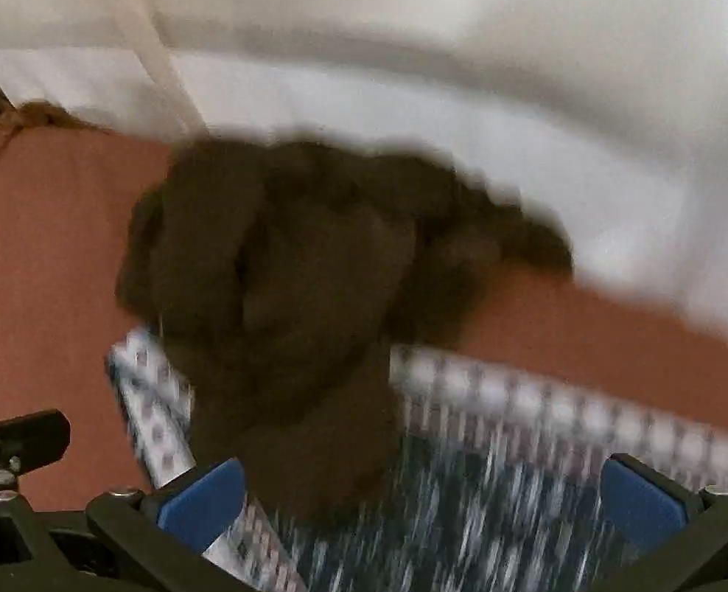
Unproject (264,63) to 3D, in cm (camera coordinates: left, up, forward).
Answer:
(8.1, 18.3, 40.7)

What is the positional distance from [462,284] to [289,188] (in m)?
0.127

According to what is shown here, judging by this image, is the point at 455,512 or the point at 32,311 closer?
the point at 455,512

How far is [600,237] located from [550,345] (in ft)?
0.297

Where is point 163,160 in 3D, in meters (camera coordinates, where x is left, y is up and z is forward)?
(0.199, 0.134, 0.512)

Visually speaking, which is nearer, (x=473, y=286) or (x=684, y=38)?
(x=684, y=38)

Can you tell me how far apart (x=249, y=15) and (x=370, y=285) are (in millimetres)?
233

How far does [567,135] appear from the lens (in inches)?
13.01

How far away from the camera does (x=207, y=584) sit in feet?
0.205

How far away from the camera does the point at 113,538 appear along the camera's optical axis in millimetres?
71

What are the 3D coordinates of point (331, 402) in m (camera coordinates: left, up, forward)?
(0.018, -0.057, 0.294)

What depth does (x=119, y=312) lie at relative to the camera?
0.401 metres

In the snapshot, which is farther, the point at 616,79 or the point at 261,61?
the point at 261,61

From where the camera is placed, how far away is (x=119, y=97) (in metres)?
0.516

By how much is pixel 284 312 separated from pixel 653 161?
0.787 ft

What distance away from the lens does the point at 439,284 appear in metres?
0.353

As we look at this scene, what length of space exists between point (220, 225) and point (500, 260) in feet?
0.661

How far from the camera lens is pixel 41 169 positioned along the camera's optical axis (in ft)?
1.747

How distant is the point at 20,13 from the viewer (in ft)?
1.542

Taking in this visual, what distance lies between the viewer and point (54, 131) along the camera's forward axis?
57.7 centimetres

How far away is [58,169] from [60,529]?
0.563 m
